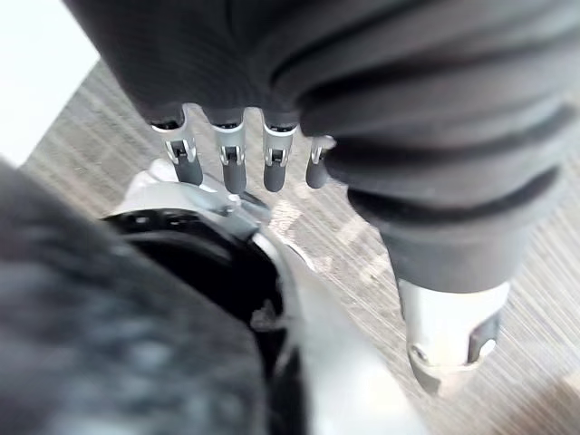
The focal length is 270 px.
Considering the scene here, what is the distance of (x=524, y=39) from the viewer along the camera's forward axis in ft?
0.14

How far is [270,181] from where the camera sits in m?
0.22

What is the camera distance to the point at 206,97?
0.09 meters

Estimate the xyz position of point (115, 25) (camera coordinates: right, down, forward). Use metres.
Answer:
(-0.044, -0.048, 0.066)

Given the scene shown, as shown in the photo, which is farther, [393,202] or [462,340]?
[462,340]

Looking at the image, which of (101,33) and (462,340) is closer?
(101,33)

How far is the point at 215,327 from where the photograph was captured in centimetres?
6.6

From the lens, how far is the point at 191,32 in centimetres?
6.3

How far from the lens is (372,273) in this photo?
76.2cm

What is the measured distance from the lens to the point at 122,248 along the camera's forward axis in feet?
0.25

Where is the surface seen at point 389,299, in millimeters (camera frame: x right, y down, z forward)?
(266, 216, 788)

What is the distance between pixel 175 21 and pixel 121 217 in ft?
0.32

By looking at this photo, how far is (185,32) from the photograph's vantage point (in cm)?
6.3

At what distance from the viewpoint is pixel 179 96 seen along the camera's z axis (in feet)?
0.30

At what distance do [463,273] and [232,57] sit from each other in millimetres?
79

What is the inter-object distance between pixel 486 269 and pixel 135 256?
9.5 centimetres

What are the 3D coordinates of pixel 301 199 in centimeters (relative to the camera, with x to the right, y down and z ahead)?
(1.2, -6.2, 69.6)

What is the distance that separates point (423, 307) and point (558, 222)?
3.151 feet

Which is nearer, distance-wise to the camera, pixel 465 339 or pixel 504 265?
pixel 504 265

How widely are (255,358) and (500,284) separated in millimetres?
67

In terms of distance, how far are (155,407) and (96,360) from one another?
0.050ft
